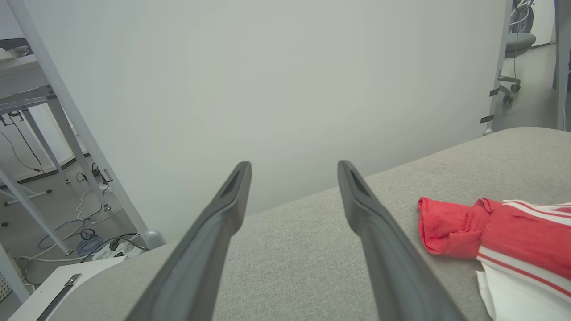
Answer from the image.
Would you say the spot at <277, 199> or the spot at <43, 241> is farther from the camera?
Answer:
The spot at <43, 241>.
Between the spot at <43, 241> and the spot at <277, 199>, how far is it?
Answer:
~141.5 centimeters.
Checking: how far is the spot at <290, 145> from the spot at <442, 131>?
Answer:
~52.8 centimeters.
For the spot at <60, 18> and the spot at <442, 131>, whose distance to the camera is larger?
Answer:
The spot at <442, 131>.
